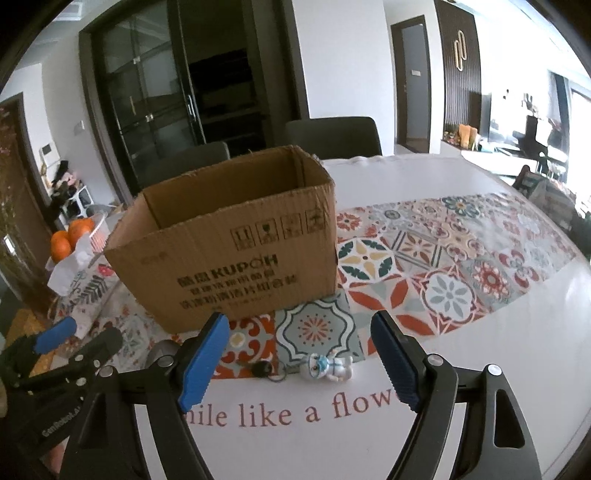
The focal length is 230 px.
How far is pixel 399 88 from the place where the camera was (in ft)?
8.599

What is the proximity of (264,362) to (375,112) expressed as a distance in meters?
1.598

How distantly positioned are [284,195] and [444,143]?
9.076 feet

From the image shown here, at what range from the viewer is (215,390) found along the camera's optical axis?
20.3 centimetres

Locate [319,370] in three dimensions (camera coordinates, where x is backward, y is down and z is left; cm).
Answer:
(-19.1, 10.7, -1.9)

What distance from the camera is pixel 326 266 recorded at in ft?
0.785

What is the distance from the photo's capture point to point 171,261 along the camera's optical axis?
0.186 m

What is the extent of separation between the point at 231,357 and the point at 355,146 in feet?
2.642

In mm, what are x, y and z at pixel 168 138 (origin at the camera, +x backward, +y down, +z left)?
(-1292, -838, 941)

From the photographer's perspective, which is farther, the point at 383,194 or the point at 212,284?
the point at 383,194

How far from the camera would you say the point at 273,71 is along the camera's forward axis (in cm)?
118.8

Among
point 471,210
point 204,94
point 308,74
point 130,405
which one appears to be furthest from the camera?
point 204,94

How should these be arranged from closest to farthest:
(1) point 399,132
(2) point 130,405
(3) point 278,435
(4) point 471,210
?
(2) point 130,405, (3) point 278,435, (4) point 471,210, (1) point 399,132

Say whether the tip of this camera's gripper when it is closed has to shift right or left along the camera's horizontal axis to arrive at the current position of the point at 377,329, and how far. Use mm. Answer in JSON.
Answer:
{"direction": "right", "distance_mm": 38}

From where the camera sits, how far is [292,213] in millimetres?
187

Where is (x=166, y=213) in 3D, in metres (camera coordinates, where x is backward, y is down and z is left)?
(-0.295, -0.061, 0.198)

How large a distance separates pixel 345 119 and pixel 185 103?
45.20 inches

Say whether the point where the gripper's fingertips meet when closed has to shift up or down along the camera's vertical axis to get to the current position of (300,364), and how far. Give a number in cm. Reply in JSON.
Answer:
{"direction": "down", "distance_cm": 6.8}

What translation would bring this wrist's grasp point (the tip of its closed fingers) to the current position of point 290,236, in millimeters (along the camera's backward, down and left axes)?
(-73, -53, 9)

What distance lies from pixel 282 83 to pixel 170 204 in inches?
57.96

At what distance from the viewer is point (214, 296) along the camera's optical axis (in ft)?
0.754

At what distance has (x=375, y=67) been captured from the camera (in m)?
1.044

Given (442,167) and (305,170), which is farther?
(442,167)

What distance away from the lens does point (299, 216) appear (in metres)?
0.190

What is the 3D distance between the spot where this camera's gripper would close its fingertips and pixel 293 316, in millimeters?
144

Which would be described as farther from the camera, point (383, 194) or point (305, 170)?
point (383, 194)

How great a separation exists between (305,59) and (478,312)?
1.480 meters
